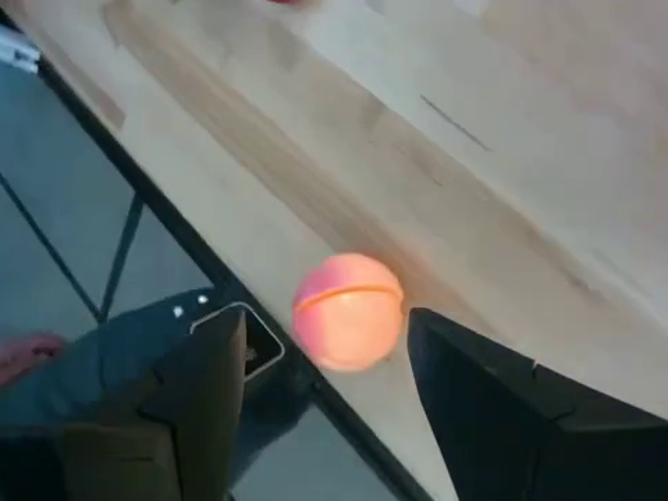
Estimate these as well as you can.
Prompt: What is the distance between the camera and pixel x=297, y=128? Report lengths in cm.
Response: 23.5

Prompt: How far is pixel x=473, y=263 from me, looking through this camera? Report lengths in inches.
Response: 7.9

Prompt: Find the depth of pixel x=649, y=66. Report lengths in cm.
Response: 15.3

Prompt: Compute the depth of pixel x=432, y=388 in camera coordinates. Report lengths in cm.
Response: 9.5

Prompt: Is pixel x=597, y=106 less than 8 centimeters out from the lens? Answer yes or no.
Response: No.

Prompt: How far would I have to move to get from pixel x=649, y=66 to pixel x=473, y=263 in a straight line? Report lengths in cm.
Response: 9.0

